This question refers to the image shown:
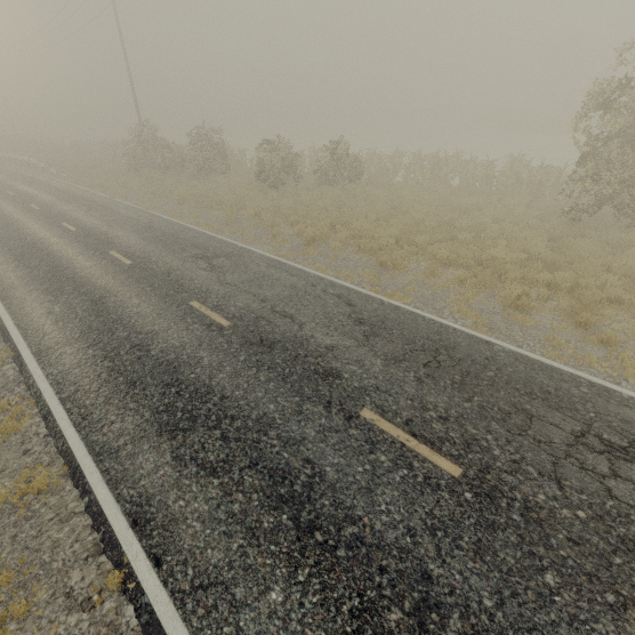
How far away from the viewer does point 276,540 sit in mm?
4571

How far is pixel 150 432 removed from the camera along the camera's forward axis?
616 cm

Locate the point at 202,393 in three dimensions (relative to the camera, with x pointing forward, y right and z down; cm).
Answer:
(684, -213, 140)

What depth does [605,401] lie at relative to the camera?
20.6ft

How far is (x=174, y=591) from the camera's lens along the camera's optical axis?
13.9ft

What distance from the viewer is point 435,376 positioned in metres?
6.92

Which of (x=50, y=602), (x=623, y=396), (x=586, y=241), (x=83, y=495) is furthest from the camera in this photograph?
(x=586, y=241)

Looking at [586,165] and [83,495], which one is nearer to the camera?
[83,495]

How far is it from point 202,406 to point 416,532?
13.1 feet

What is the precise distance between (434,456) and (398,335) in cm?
323

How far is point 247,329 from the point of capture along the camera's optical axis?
28.1ft

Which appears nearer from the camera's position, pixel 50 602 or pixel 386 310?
pixel 50 602

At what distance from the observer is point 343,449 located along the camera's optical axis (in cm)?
560

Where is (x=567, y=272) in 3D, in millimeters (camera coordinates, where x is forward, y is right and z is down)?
(10307, 7107, -1294)

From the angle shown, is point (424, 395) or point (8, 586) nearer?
point (8, 586)

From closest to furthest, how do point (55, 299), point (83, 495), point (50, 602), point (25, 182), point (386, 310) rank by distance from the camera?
point (50, 602) → point (83, 495) → point (386, 310) → point (55, 299) → point (25, 182)

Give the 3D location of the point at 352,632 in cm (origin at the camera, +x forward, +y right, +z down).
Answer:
(378, 36, 321)

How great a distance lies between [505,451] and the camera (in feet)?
17.8

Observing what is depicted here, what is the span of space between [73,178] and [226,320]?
28.1 m

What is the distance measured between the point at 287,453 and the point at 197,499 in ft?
4.50

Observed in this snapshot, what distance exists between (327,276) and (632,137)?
36.6 feet

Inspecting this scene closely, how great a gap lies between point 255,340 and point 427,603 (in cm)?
554

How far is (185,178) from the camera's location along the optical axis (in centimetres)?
2512
